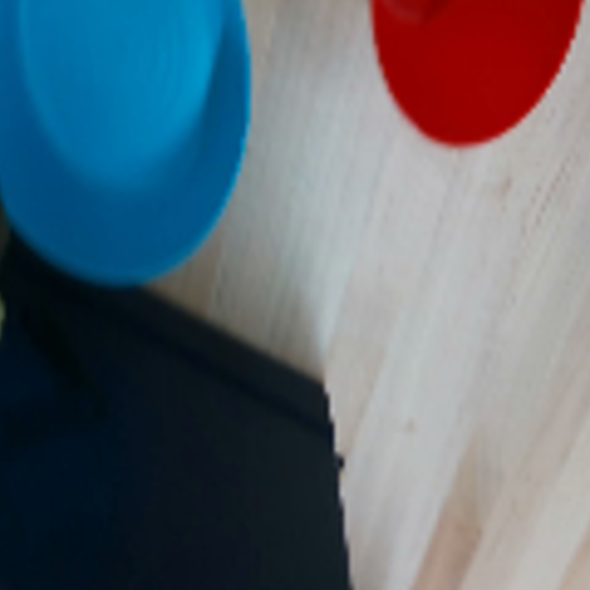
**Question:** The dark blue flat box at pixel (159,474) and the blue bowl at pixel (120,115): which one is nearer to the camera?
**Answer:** The dark blue flat box

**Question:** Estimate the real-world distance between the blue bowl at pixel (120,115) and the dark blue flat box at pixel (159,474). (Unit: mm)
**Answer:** 130 millimetres

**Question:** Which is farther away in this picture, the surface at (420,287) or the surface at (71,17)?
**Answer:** The surface at (420,287)

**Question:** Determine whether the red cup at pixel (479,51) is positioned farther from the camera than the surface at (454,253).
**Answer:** No

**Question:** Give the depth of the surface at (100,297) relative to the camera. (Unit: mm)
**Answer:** 279 millimetres

